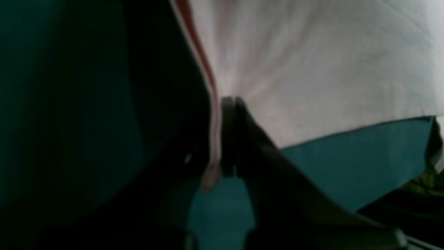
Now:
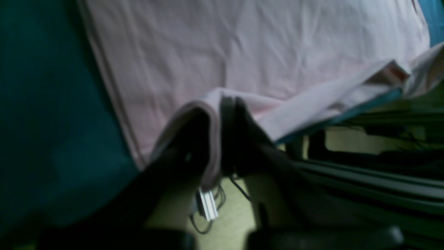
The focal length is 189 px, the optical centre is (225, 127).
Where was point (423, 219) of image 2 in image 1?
out of view
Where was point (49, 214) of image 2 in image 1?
out of view
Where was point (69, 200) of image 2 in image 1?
out of view
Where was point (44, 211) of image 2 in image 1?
out of view
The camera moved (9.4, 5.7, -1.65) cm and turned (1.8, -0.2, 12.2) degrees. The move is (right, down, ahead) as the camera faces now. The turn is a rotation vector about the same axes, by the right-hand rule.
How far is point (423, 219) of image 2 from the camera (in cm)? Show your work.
Match in image 1: out of view, so can't triangulate
Depth ≈ 19.5 cm
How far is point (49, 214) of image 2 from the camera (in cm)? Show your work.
Match in image 1: out of view, so can't triangulate
Depth ≈ 12.7 cm
